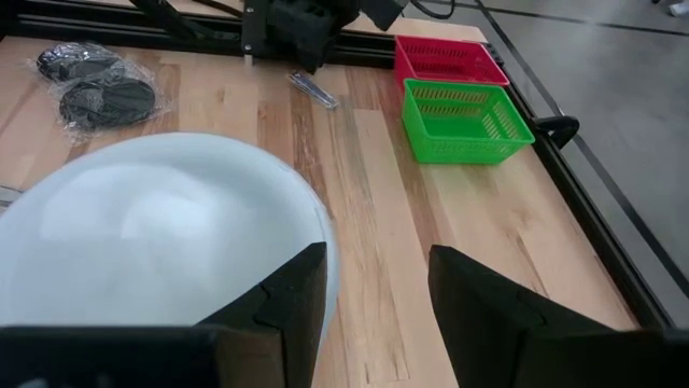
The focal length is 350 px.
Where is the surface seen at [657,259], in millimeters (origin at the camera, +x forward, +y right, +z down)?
(1637, 1476, 300)

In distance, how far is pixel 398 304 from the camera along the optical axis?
0.337 meters

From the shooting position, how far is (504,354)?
0.064 meters

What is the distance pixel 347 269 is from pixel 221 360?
31.7 cm

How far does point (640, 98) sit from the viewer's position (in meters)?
2.559

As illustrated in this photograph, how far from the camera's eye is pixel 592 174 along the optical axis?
1.933m

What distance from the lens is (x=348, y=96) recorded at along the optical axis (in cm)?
51.4

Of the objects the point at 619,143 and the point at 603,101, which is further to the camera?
the point at 603,101

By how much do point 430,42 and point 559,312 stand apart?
0.566 metres

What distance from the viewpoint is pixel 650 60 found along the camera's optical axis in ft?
9.831

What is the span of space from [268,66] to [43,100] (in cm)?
27.8

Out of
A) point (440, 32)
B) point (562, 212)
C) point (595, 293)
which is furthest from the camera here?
point (440, 32)

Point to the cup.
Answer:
(162, 248)

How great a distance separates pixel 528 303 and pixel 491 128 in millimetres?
494

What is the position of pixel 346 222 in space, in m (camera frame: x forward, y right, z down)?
(0.382, 0.000, 0.029)

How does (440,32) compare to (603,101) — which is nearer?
(440,32)

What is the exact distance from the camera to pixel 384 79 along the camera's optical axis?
1.832 feet

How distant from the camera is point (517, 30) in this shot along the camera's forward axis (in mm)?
2907
